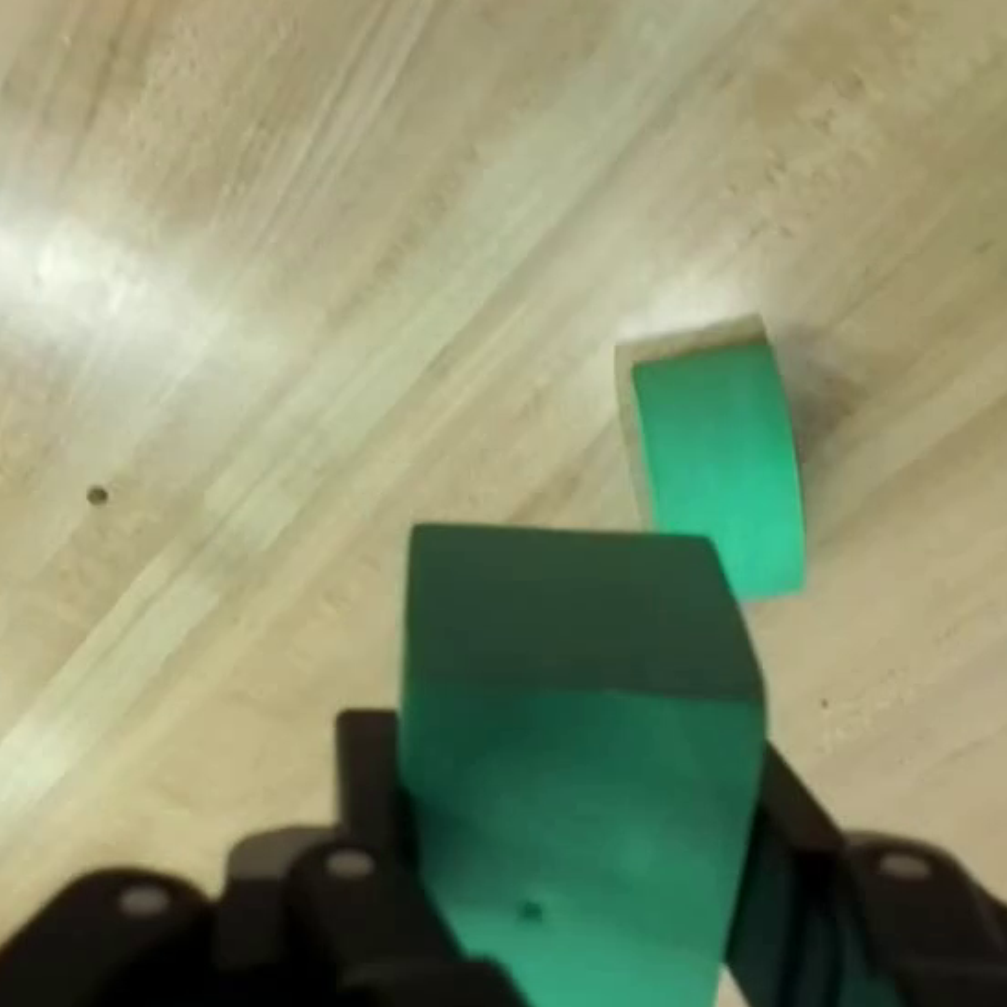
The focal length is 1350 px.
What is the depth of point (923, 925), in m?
0.118
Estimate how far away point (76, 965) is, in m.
0.108
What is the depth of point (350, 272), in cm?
35.7
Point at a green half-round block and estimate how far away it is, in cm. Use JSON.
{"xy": [723, 469], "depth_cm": 35.1}
